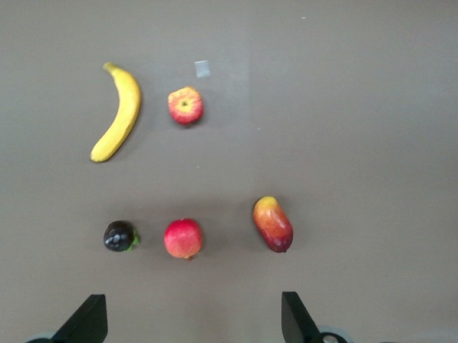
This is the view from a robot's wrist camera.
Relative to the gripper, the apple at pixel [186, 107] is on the left.
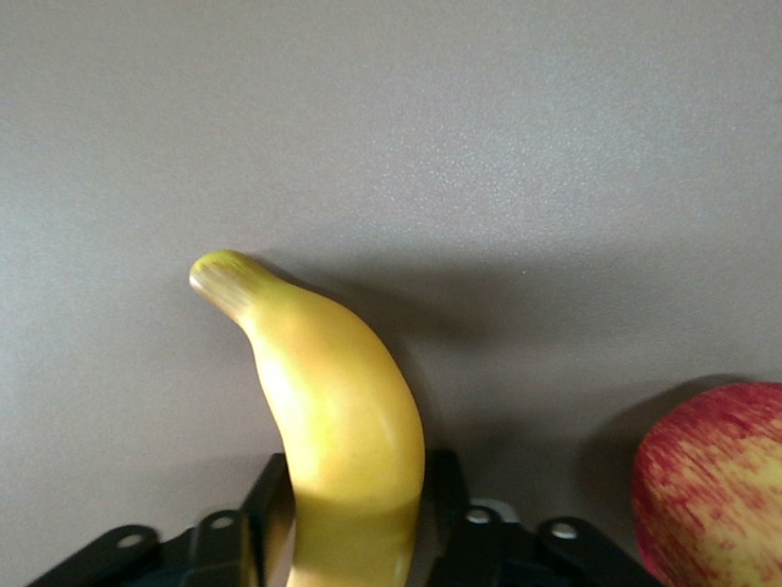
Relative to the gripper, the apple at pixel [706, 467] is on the right.
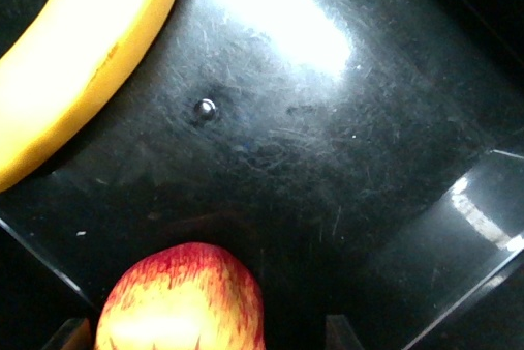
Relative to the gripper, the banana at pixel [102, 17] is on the left.
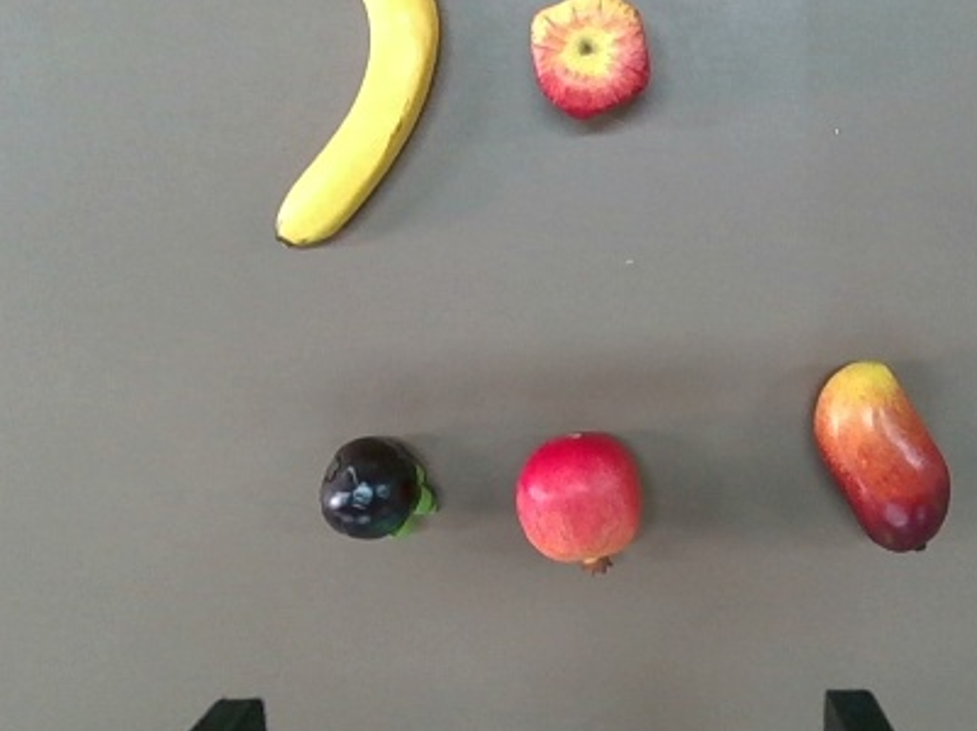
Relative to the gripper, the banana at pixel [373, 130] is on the left.
